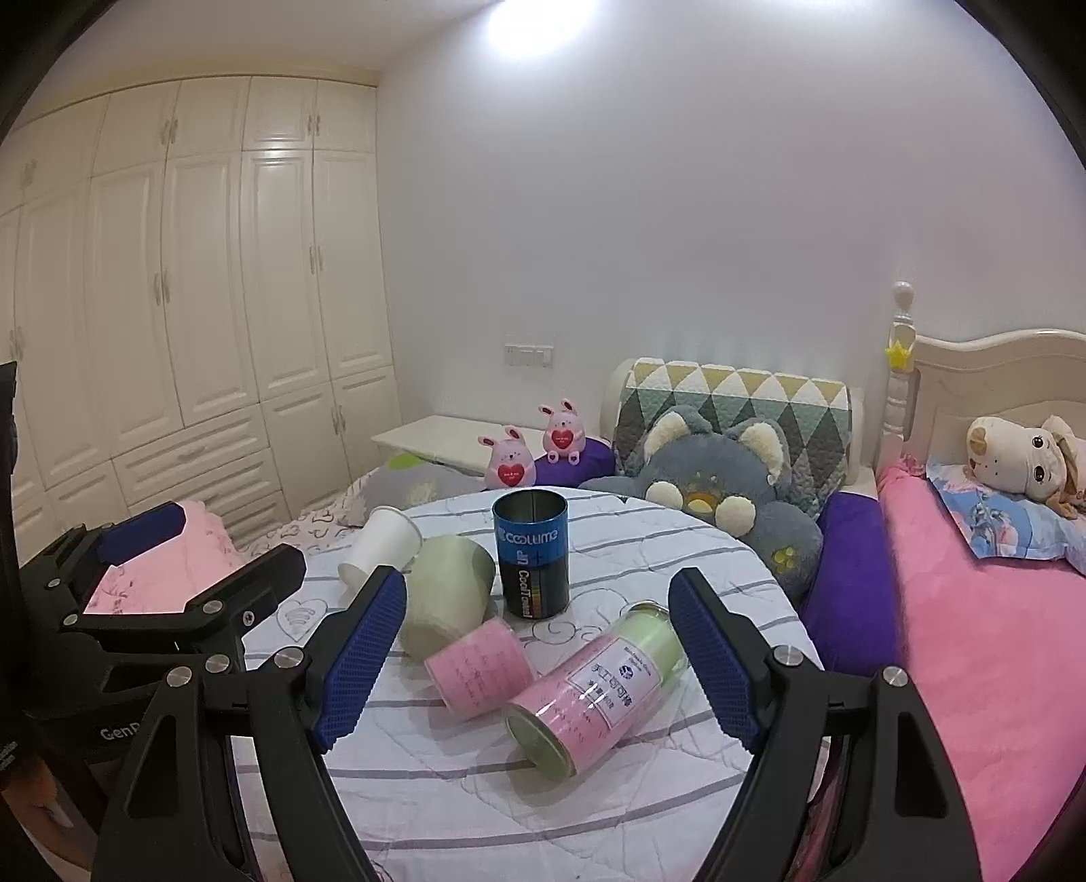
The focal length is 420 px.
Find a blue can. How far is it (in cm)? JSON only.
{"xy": [531, 553], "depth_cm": 34.8}
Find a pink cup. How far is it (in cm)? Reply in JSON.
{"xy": [480, 669], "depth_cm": 26.7}
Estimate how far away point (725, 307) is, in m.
1.084
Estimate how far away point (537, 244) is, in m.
1.402
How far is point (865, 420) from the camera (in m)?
0.918
